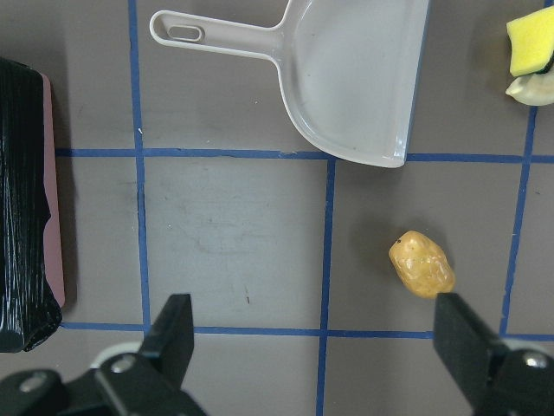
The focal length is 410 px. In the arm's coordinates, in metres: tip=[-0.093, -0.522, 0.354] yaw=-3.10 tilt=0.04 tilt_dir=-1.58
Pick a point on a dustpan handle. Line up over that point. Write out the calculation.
Dustpan handle: at (176, 29)
Spot straight below the gripper: (299, 191)
Gap right in the picture ≈ -0.120 m
Gap up in the picture ≈ 0.172 m
Picture right, in the arm's axes = (cos(yaw), sin(yaw)) = (cos(-3.10), sin(-3.10)) = (-0.999, -0.042)
Picture up, in the arm's axes = (-sin(yaw), cos(yaw)) = (0.042, -0.999)
Move = gap right × picture right + gap up × picture up = -0.120 × (-0.999, -0.042) + 0.172 × (0.042, -0.999) = (0.127, -0.167) m
Goal = tip + move = (-0.093, -0.522) + (0.127, -0.167) = (0.034, -0.689) m
Length of the move = √(0.127² + (-0.167)²) = 0.210 m
Lined up already (within 0.02 m)? 0.210 ≥ 0.02, so no
